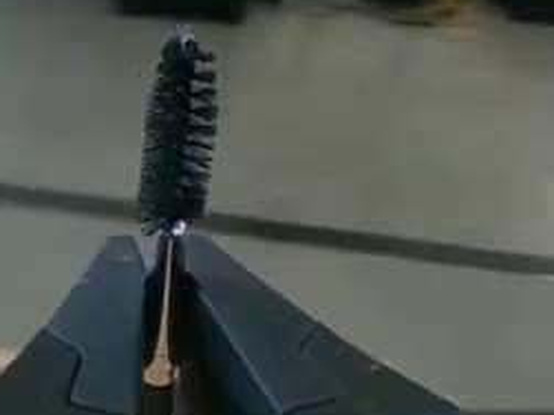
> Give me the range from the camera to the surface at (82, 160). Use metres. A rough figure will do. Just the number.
1.8
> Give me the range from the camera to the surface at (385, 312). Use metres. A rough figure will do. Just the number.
1.6
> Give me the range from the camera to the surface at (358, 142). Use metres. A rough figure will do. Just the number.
2.1
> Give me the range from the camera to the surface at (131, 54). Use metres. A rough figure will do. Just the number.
2.2
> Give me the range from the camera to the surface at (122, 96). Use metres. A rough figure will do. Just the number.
2.0
